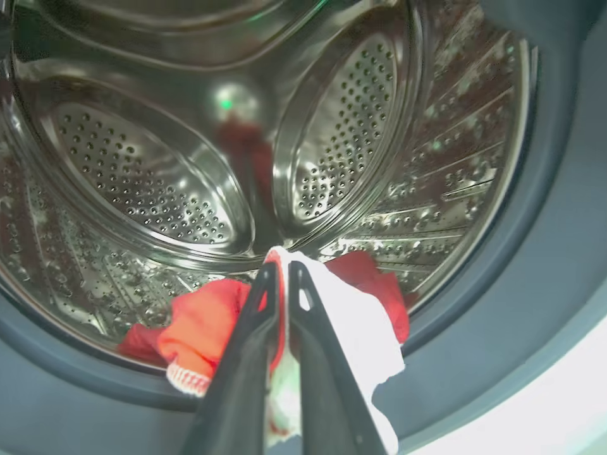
The real-world distance between point x=171, y=35 and point x=493, y=366 is approximately 17.6 inches.
With point x=549, y=273 set to zero depth, point x=171, y=35 sits at 7.7 inches.
The distance between the lens and point x=500, y=298 is 7.3 inches.
The direct distance between point x=249, y=106 and point x=507, y=272 works out to 14.1 inches.
